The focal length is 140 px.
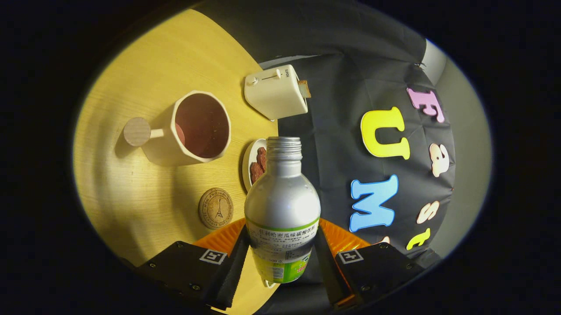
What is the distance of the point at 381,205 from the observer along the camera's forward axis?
579 mm

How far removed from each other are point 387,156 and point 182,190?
78.1 cm

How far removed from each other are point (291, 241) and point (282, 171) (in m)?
0.060

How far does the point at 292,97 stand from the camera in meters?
0.366

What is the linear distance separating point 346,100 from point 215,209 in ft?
2.496

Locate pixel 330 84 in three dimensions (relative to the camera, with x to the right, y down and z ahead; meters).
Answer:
(0.256, -0.500, 0.648)

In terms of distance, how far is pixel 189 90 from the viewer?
0.188 m

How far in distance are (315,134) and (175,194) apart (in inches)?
24.91

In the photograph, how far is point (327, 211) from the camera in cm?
64.5

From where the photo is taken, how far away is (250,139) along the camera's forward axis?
14.62 inches

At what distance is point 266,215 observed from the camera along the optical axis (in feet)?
0.295

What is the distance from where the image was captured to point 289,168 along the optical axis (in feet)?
0.323

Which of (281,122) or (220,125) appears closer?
(220,125)

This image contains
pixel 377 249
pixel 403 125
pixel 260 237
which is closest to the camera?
pixel 377 249

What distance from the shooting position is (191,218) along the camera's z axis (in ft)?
0.537

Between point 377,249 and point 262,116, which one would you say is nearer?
point 377,249

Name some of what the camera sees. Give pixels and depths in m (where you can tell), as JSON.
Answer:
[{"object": "wooden table", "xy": [145, 206]}, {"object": "cream toaster", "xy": [276, 92], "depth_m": 0.342}, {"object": "cream faceted cup", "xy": [199, 129], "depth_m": 0.158}, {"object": "round cork coaster", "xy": [215, 208], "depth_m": 0.210}, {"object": "small white plate", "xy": [248, 164], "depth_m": 0.305}, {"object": "silver bottle", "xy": [282, 206], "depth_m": 0.089}]

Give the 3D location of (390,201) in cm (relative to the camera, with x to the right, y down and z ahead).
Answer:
(55.2, 22.7, 56.5)
